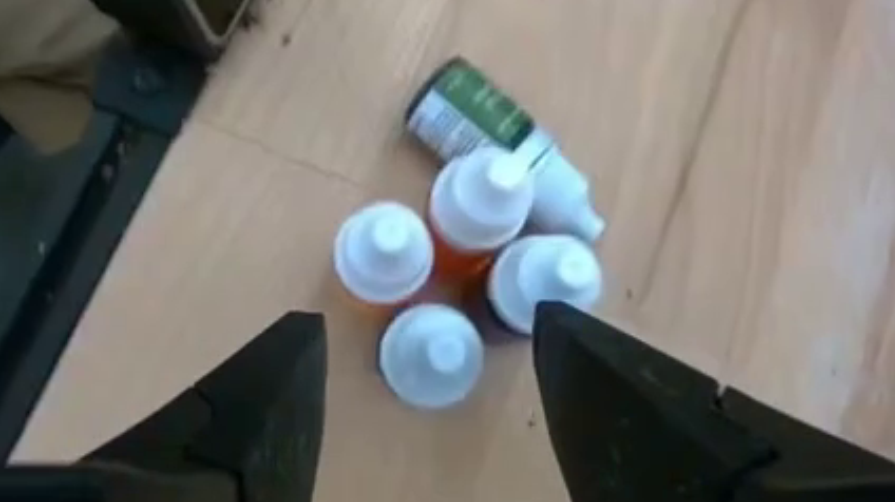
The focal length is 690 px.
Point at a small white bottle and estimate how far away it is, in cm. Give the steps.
Location: (431, 355)
Edge pixels: (431, 304), (431, 408)
Size in pixels = 408 - 304 = 104 px
Actual size: about 1.7 cm
Distance = focal length * actual size / size in pixels = 690 * 1.7 / 104 = 11.3 cm
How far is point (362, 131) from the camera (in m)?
0.159
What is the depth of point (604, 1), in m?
0.168
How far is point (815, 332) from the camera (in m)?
0.152
